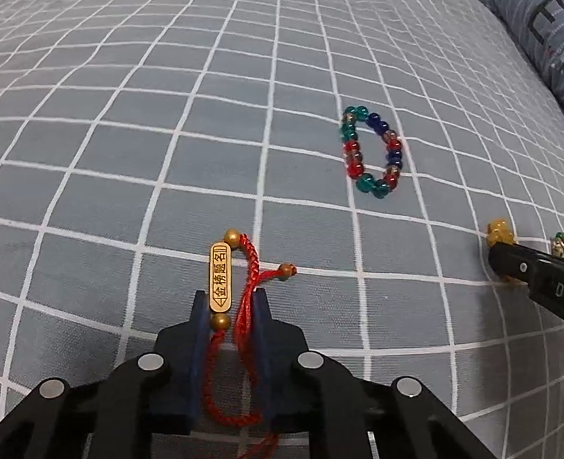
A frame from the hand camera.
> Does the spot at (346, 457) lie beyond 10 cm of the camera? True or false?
False.
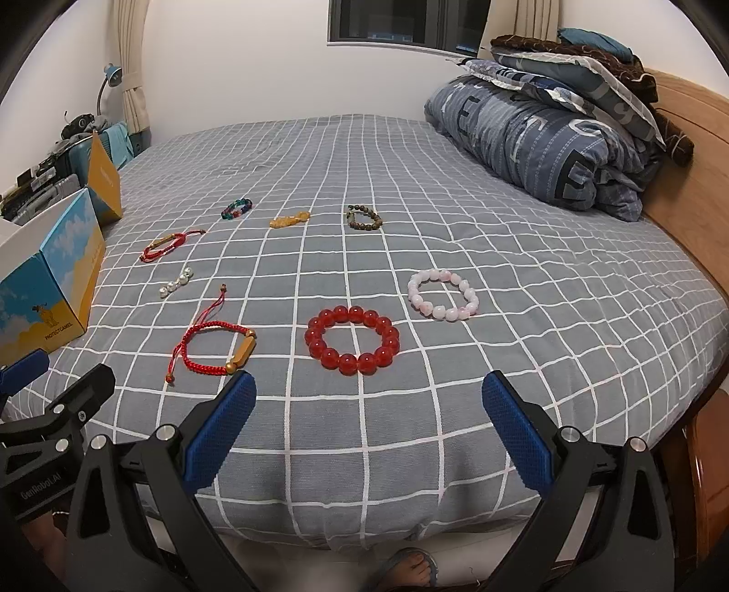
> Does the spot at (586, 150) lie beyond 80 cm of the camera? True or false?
False.
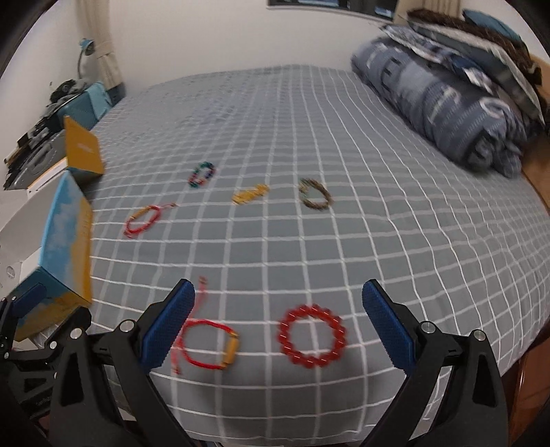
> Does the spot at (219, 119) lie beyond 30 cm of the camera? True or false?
True.
